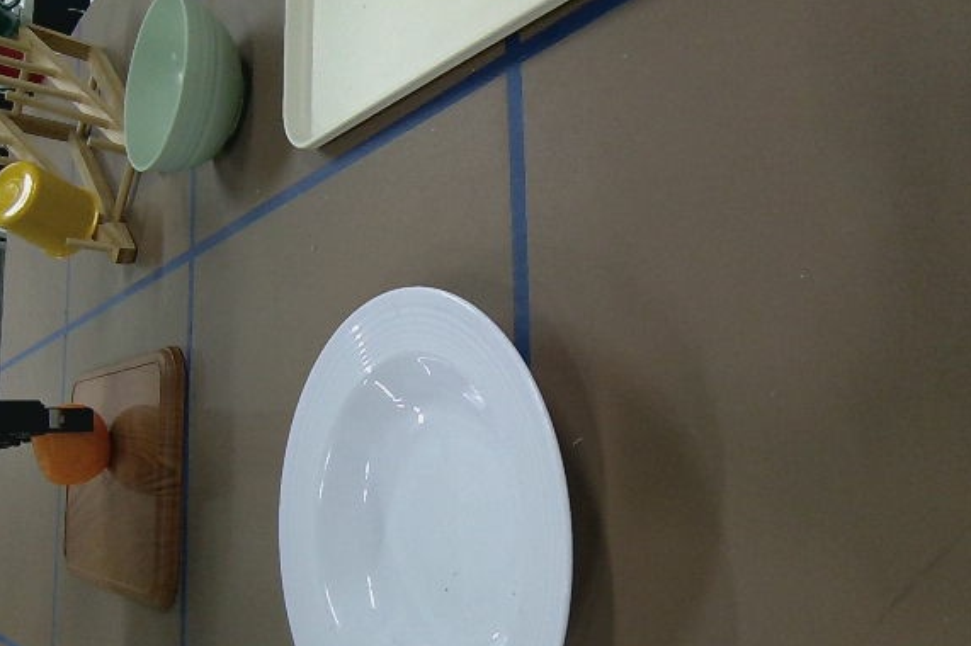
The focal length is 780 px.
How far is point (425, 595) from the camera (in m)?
0.380
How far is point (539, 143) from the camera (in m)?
0.355
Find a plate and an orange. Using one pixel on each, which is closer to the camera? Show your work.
Plate: pixel (425, 521), depth ≈ 38.5 cm
Orange: pixel (70, 459), depth ≈ 71.3 cm
Comparison: 38.5 < 71.3
Closer: plate
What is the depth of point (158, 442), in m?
0.651
